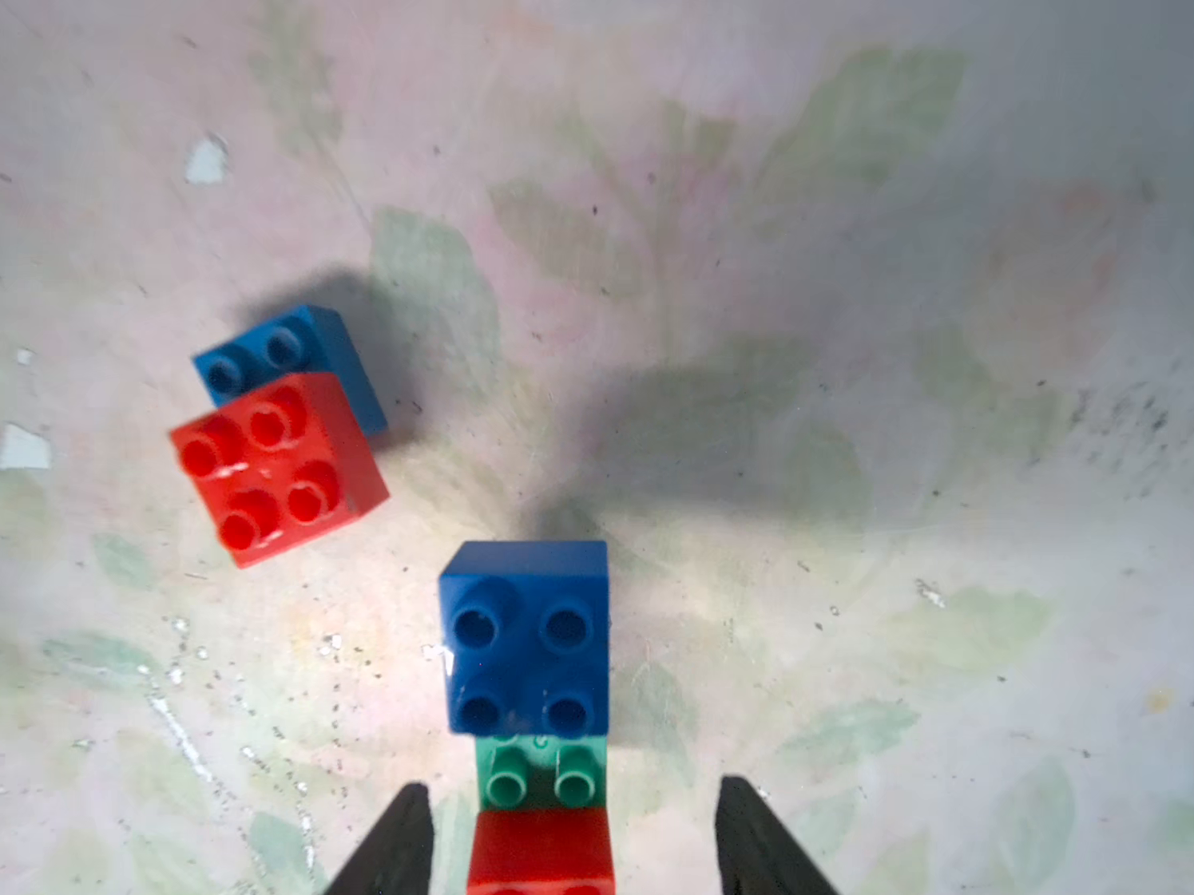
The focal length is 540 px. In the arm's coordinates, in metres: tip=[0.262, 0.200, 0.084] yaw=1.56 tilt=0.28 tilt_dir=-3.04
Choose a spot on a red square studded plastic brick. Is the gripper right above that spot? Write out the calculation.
Red square studded plastic brick: at (541, 877)
Spot straight below the gripper: (569, 622)
Offset right in the image ≈ -0.005 m
Offset up in the image ≈ -0.028 m
Image right, in the arm's axes = (cos(yaw), sin(yaw)) = (cos(1.56), sin(1.56)) = (0.011, 1.000)
Image up, in the arm's axes = (-sin(yaw), cos(yaw)) = (-1.000, 0.011)
Move = offset right * image right + offset up * image up = -0.005 * (0.011, 1.000) + (-0.028) * (-1.000, 0.011) = (0.028, -0.005) m
Goal = tip + move = (0.262, 0.200) + (0.028, -0.005) = (0.290, 0.195) m
Distance to move = sqrt(0.028^2 + (-0.005)^2) = 0.028 m
Lined up (within 0.02 m)? 0.028 >= 0.02, so no
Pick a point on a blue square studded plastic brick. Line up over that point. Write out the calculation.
Blue square studded plastic brick: at (525, 637)
Spot straight below the gripper: (569, 622)
Offset right in the image ≈ -0.007 m
Offset up in the image ≈ 0.024 m (measured parallel to the ground, though from here the point appears below the landing spot)
Image right, in the arm's axes = (cos(yaw), sin(yaw)) = (cos(1.56), sin(1.56)) = (0.011, 1.000)
Image up, in the arm's axes = (-sin(yaw), cos(yaw)) = (-1.000, 0.011)
Move = offset right * image right + offset up * image up = -0.007 * (0.011, 1.000) + 0.024 * (-1.000, 0.011) = (-0.024, -0.007) m
Goal = tip + move = (0.262, 0.200) + (-0.024, -0.007) = (0.238, 0.193) m
Distance to move = sqrt((-0.024)^2 + (-0.007)^2) = 0.025 m
Lined up before the move (within 0.02 m)? 0.025 >= 0.02, so no
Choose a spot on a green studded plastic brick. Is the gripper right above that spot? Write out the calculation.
Green studded plastic brick: at (538, 775)
Spot straight below the gripper: (569, 622)
Offset right in the image ≈ -0.007 m
Offset up in the image ≈ -0.018 m
Image right, in the arm's axes = (cos(yaw), sin(yaw)) = (cos(1.56), sin(1.56)) = (0.011, 1.000)
Image up, in the arm's axes = (-sin(yaw), cos(yaw)) = (-1.000, 0.011)
Move = offset right * image right + offset up * image up = -0.007 * (0.011, 1.000) + (-0.018) * (-1.000, 0.011) = (0.018, -0.007) m
Goal = tip + move = (0.262, 0.200) + (0.018, -0.007) = (0.280, 0.193) m
Distance to move = sqrt(0.018^2 + (-0.007)^2) = 0.019 m
Lined up (within 0.02 m)? 0.019 < 0.02, so yes
